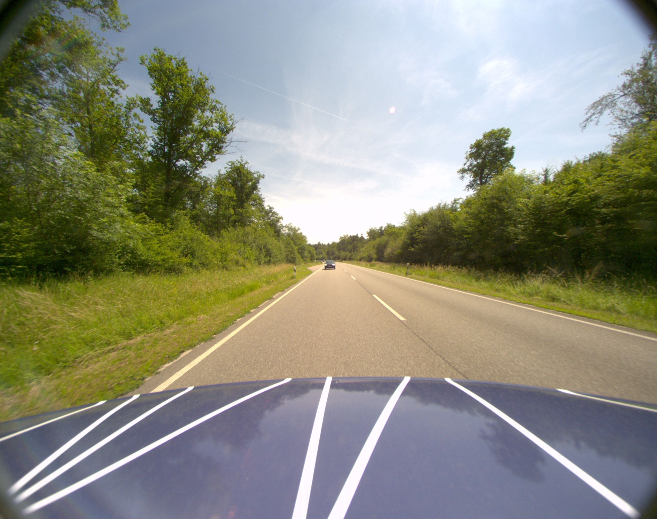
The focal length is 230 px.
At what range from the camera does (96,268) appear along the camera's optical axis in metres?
8.12

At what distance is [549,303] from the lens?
27.2ft

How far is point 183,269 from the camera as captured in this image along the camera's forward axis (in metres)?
14.6

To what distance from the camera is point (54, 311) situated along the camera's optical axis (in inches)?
212

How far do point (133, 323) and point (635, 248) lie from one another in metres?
18.8

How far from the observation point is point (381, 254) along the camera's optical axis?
54.9 metres

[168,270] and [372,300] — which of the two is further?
[168,270]

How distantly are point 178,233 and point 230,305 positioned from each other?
35.1 ft

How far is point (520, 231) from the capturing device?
14870 mm

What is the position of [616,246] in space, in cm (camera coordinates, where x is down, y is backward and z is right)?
(-65, -977, 1212)

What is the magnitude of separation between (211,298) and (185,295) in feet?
2.91

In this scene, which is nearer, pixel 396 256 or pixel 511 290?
pixel 511 290

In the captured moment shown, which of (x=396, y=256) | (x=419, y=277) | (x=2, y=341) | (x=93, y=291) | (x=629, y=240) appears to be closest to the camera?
(x=2, y=341)

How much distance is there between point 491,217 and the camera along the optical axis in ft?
54.8

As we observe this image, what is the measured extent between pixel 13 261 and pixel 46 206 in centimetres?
195

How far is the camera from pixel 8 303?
4.90 m

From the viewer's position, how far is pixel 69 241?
25.4ft

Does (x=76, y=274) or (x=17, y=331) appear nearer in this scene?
(x=17, y=331)

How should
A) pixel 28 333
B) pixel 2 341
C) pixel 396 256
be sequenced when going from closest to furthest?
pixel 2 341
pixel 28 333
pixel 396 256

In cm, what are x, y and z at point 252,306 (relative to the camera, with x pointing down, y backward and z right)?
(168, -880, -294)

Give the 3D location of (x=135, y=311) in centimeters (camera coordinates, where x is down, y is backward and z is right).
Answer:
(133, -616, -517)

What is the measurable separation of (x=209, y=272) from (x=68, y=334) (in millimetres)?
12743

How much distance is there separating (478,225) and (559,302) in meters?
12.0
